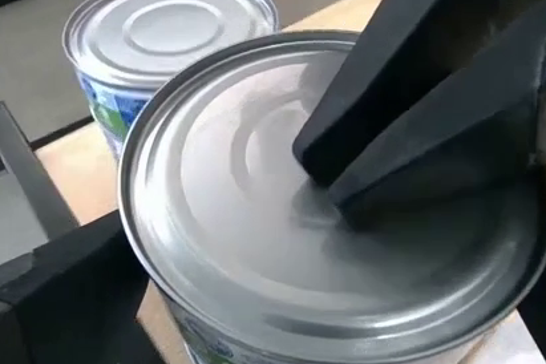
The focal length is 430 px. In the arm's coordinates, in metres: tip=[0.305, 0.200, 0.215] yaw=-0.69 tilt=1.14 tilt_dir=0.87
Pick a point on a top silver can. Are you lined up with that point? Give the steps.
Top silver can: pixel (320, 231)
Where the gripper would land, going straight down: (325, 216)
Gap right in the picture ~ -0.004 m
Gap up in the picture ~ -0.022 m
Picture right, in the arm's axes = (cos(yaw), sin(yaw)) = (cos(-0.69), sin(-0.69)) = (0.771, -0.637)
Picture up, in the arm's axes = (-sin(yaw), cos(yaw)) = (0.637, 0.771)
Move = gap right * picture right + gap up * picture up = -0.004 * (0.771, -0.637) + (-0.022) * (0.637, 0.771) = (-0.017, -0.014) m
Goal = tip + move = (0.305, 0.200) + (-0.017, -0.014) = (0.288, 0.186) m
Distance to move = sqrt((-0.017)**2 + (-0.014)**2) = 0.022 m
Lined up (within 0.02 m)? 0.022 >= 0.02, so no
